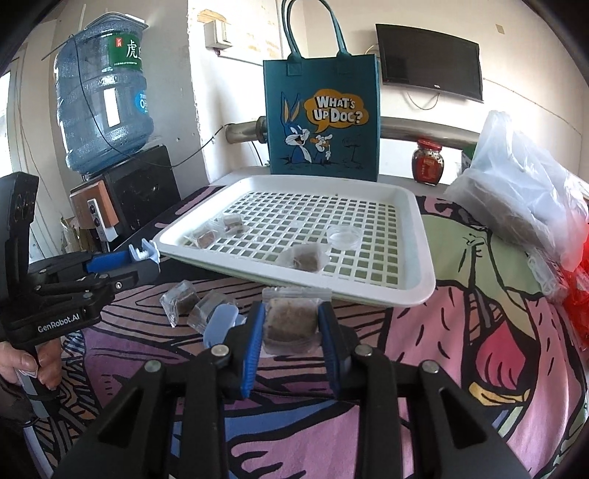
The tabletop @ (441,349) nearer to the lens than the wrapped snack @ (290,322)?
nope

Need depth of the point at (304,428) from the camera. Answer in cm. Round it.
About 11 centimeters from the camera.

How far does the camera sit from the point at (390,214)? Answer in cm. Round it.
Around 31 centimeters.

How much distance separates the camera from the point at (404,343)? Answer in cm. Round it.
The depth is 15 centimeters.

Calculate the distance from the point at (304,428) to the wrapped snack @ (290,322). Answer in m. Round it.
roughly 0.08 meters

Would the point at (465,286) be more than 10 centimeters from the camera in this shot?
yep

